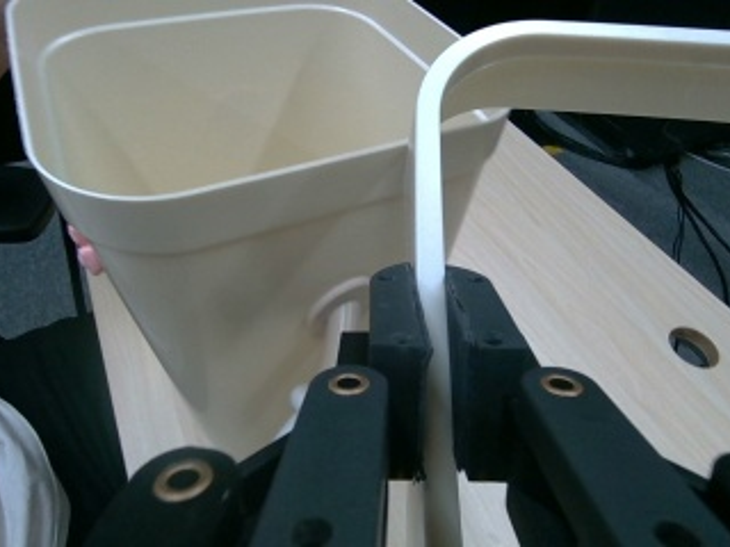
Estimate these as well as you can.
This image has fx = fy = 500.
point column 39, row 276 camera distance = 49.6 inches.
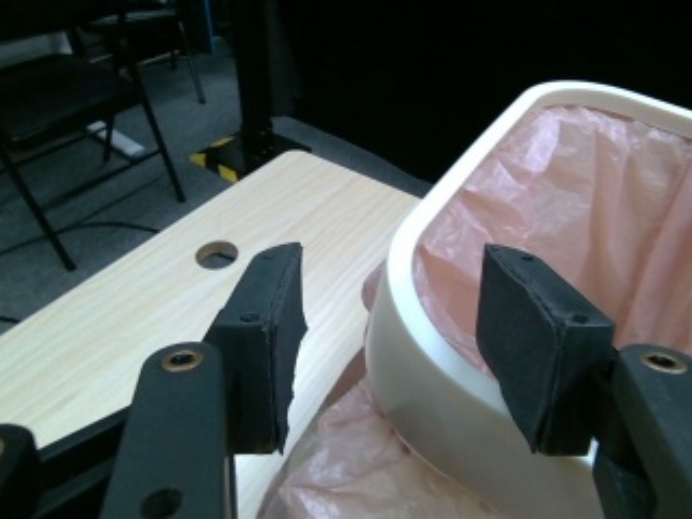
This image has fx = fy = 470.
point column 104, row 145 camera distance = 71.5 inches.
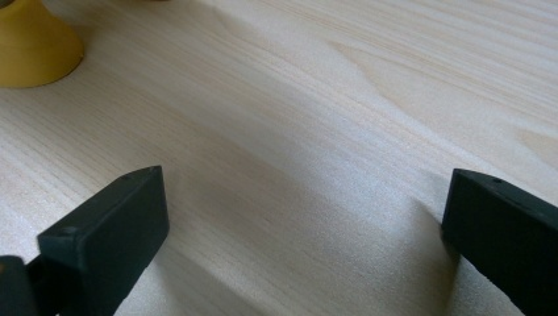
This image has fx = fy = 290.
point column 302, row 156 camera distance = 4.3 inches.
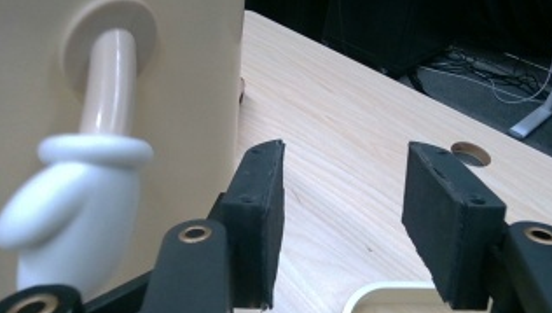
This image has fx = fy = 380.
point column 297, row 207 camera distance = 14.7 inches.
